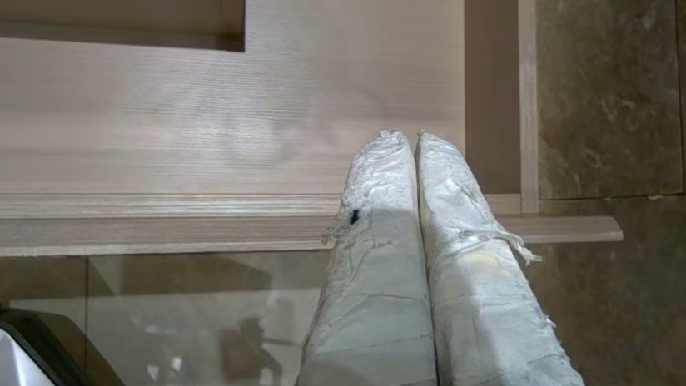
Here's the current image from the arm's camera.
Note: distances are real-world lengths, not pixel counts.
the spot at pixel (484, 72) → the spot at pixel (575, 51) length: 12.5 centimeters.
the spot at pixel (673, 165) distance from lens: 46.7 centimeters.
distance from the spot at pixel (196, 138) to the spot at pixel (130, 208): 14.7 centimeters.
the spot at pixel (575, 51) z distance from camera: 60.0 centimeters.
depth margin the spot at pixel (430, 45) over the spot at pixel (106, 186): 8.3 centimeters.
